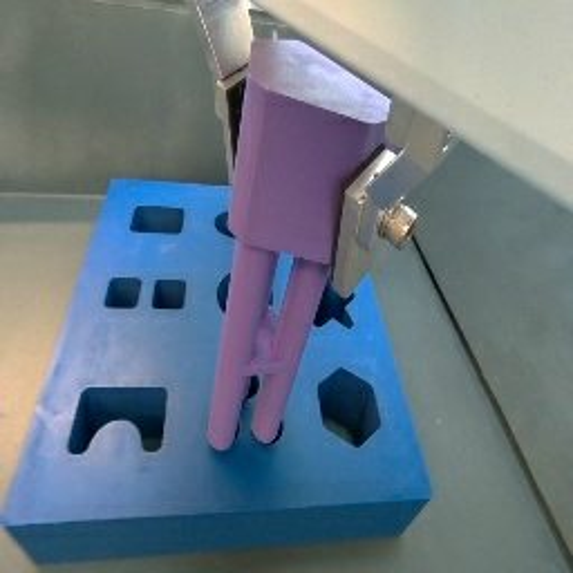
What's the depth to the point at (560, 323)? 289mm
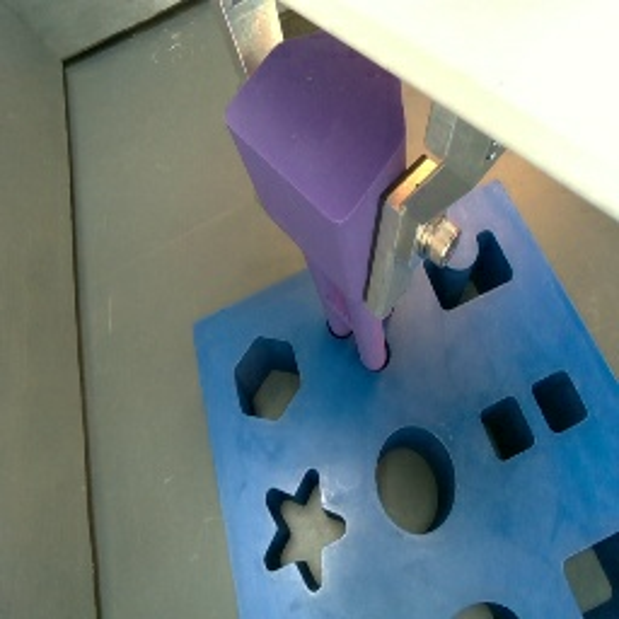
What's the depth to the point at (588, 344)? 221mm
